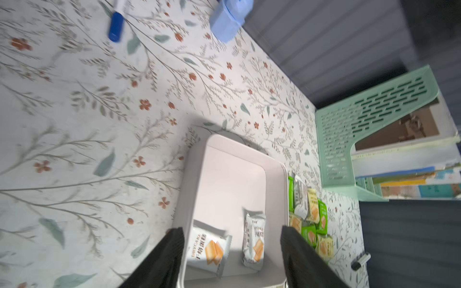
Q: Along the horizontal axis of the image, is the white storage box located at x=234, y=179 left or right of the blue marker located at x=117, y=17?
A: right
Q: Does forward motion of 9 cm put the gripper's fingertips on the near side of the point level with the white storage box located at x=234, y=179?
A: yes
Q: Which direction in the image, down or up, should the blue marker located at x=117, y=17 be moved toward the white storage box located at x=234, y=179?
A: down
